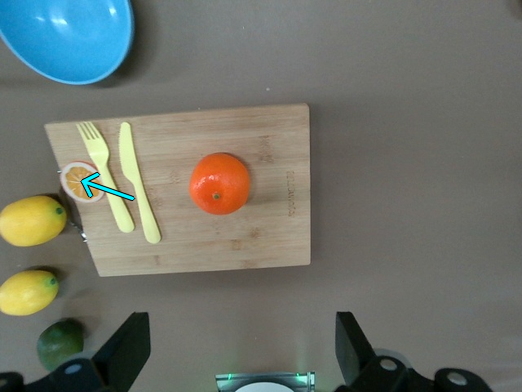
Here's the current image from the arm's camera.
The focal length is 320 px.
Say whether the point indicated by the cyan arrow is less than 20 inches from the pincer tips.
Yes.
